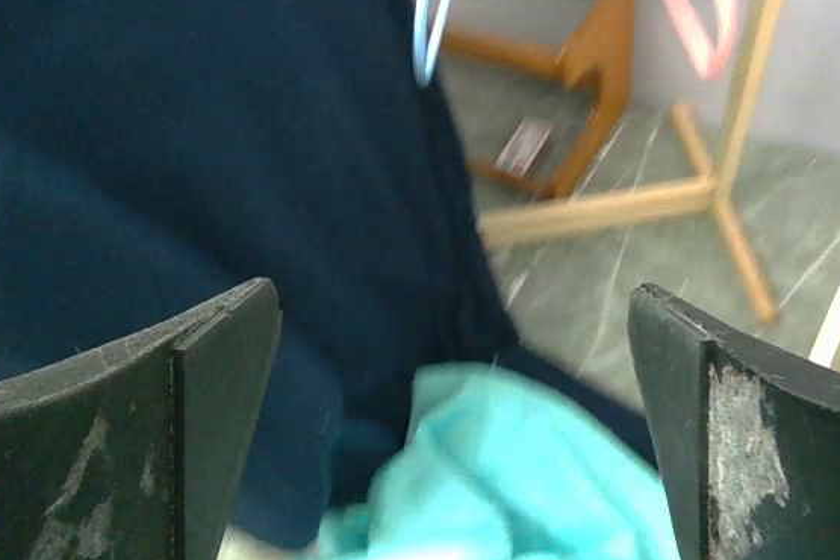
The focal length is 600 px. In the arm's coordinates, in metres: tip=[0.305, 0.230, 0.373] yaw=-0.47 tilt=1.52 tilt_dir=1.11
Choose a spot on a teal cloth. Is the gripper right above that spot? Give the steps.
Teal cloth: pixel (510, 491)
Going straight down, the gripper lands at: (563, 524)
Gap right in the image: about -0.035 m
Gap up in the image: about 0.023 m
Image right, in the arm's axes = (cos(yaw), sin(yaw)) = (cos(-0.47), sin(-0.47)) = (0.892, -0.453)
Image up, in the arm's axes = (-sin(yaw), cos(yaw)) = (0.453, 0.892)
Move = gap right * image right + gap up * image up = -0.035 * (0.892, -0.453) + 0.023 * (0.453, 0.892) = (-0.021, 0.036) m
Target = tip + move = (0.305, 0.230) + (-0.021, 0.036) = (0.284, 0.266) m
Length of the move = sqrt((-0.021)^2 + 0.036^2) = 0.042 m
Lined up (within 0.02 m)? 0.042 >= 0.02, so no
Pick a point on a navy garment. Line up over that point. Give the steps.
Navy garment: pixel (208, 118)
Going straight down, the gripper lands at: (563, 524)
Gap right in the image: about -0.130 m
Gap up in the image: about 0.126 m
Image right, in the arm's axes = (cos(yaw), sin(yaw)) = (cos(-0.47), sin(-0.47)) = (0.892, -0.453)
Image up, in the arm's axes = (-sin(yaw), cos(yaw)) = (0.453, 0.892)
Move = gap right * image right + gap up * image up = -0.130 * (0.892, -0.453) + 0.126 * (0.453, 0.892) = (-0.059, 0.171) m
Target = tip + move = (0.305, 0.230) + (-0.059, 0.171) = (0.246, 0.401) m
Length of the move = sqrt((-0.059)^2 + 0.171^2) = 0.181 m
Lined up before the move (within 0.02 m)? 0.181 >= 0.02, so no
